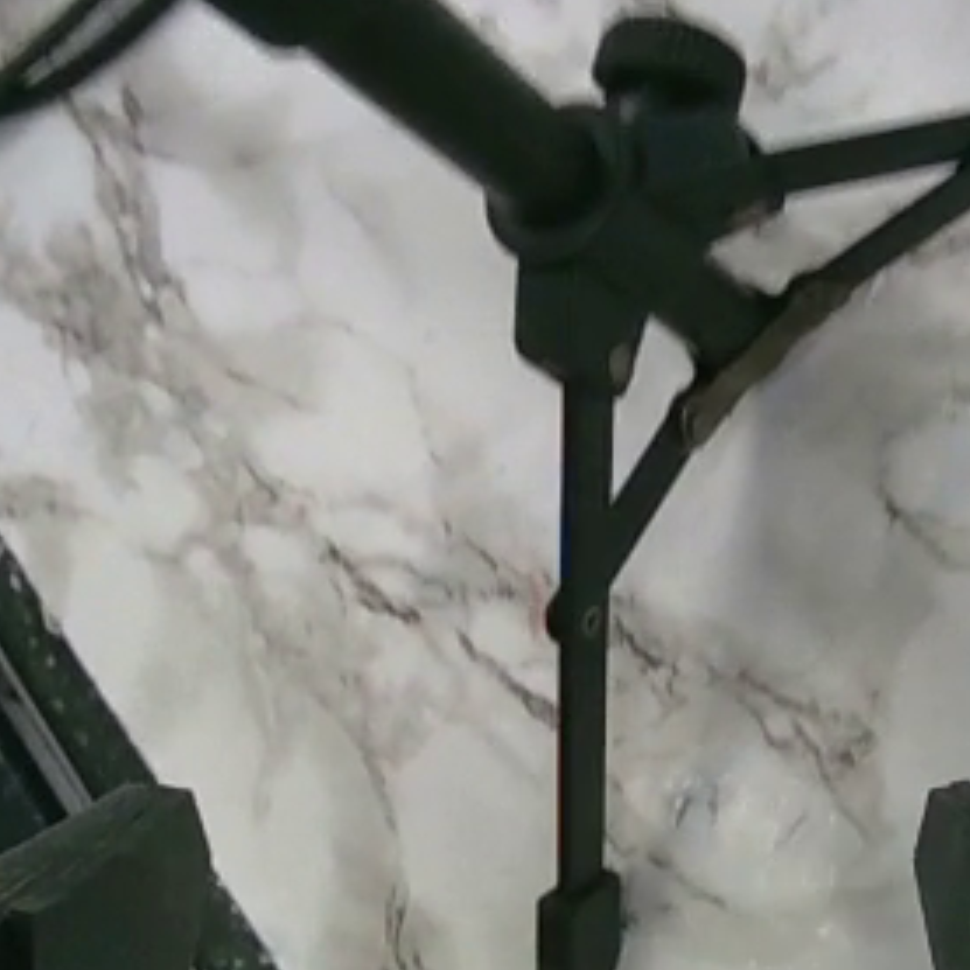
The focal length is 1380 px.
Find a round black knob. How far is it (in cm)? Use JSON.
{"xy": [670, 57], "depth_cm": 18.7}
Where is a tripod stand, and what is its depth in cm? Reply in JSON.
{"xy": [611, 194], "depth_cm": 17.7}
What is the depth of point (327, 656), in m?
0.281
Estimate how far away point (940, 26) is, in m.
0.235
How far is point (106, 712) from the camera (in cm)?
31.5
